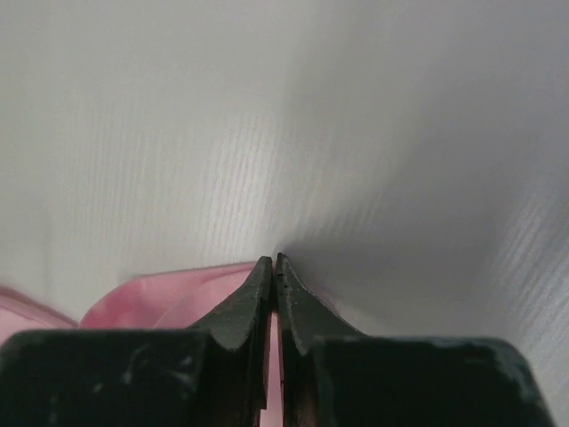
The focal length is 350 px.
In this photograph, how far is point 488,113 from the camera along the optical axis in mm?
102

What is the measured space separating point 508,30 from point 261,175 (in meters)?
0.092

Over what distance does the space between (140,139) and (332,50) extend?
3.99 inches

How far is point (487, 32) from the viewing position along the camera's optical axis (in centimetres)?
9.8

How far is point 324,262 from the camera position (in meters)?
0.137

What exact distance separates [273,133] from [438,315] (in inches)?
3.52

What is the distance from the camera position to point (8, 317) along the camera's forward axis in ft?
0.909

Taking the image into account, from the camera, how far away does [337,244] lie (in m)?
0.133

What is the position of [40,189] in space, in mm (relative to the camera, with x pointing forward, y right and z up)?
(217, -154, 17)

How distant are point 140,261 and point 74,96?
0.311ft

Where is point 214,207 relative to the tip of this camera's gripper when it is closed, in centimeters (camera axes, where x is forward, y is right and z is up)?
(0.7, -2.7, 2.4)

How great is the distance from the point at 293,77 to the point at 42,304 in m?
0.245

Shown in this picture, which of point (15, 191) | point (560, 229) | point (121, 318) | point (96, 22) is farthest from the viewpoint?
point (15, 191)

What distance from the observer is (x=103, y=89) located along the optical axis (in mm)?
172

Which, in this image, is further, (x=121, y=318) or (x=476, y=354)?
(x=121, y=318)

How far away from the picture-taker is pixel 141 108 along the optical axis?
0.163 metres

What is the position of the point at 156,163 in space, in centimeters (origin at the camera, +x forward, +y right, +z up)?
(16.6, -6.1, 2.5)

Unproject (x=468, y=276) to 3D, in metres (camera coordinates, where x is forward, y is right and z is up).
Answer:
(0.114, 0.061, -0.020)

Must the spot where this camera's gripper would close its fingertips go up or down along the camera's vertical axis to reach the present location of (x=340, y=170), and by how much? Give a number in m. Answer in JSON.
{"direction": "up", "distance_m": 0.037}

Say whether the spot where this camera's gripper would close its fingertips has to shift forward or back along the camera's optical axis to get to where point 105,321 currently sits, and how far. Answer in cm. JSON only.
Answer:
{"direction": "forward", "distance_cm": 4.0}

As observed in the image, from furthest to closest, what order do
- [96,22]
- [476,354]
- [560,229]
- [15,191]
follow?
[15,191] → [96,22] → [560,229] → [476,354]

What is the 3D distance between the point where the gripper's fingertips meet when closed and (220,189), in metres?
0.040

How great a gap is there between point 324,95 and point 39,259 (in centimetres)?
22.7

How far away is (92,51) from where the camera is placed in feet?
0.556

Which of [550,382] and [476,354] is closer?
[476,354]

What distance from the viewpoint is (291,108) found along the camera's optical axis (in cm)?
12.9

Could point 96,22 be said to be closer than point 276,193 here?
No
